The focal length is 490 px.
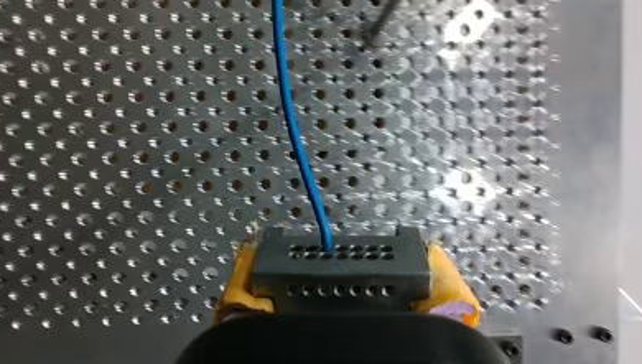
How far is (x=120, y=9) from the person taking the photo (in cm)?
32.7

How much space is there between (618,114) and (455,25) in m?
0.13

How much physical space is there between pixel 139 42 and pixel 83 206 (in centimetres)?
11.5

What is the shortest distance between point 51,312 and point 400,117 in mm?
271

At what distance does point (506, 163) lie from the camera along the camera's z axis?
1.129ft

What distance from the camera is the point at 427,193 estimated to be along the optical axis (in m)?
0.34

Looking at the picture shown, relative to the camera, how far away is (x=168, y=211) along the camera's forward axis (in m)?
0.34

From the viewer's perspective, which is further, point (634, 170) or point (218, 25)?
point (634, 170)

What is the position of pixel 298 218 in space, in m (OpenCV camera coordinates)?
(-0.015, 0.025, 0.341)

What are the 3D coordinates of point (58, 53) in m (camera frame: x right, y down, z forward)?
(-0.170, -0.083, 0.328)

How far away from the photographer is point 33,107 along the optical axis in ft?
1.08

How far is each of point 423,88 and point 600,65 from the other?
124 millimetres

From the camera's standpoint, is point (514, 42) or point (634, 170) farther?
point (634, 170)

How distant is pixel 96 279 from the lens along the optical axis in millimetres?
339

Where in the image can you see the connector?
(339, 267)

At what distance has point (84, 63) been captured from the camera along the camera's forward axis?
12.94 inches

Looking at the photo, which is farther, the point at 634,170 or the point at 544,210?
the point at 634,170

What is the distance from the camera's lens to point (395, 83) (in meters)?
0.34
